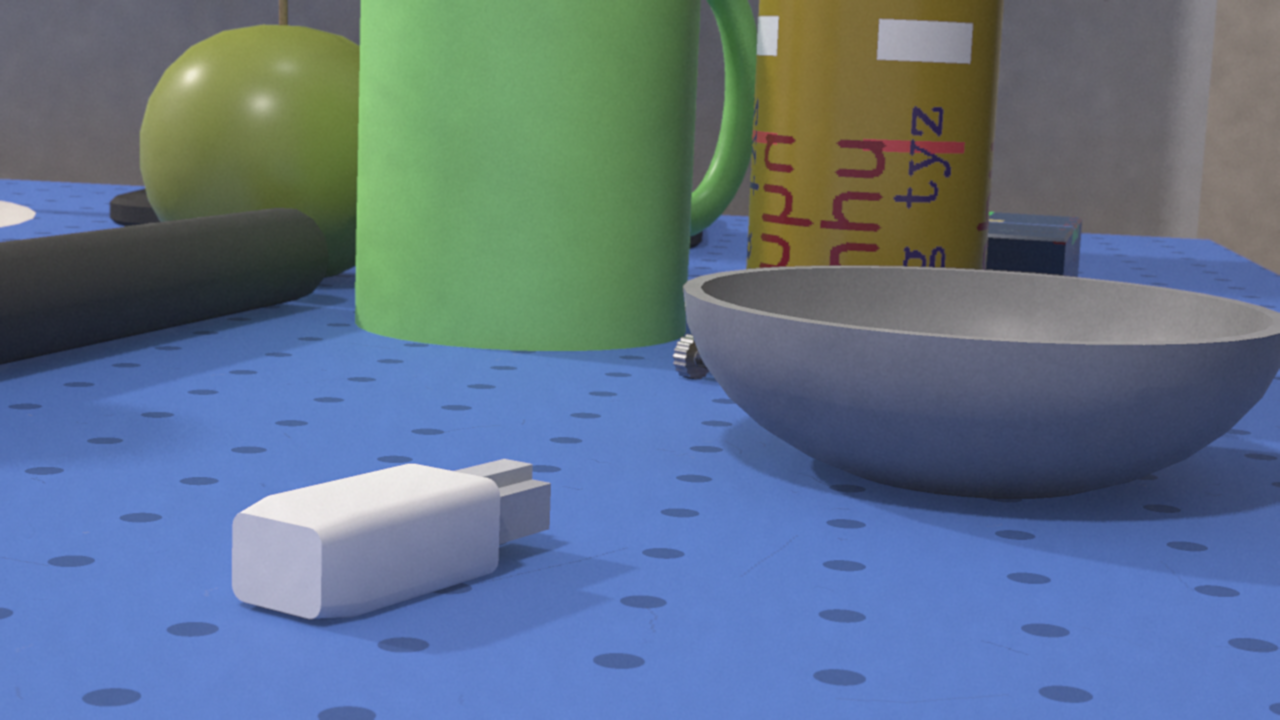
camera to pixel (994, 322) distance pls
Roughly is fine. approx. 38 cm
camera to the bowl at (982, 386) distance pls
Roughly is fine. approx. 29 cm
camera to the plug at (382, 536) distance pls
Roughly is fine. approx. 24 cm
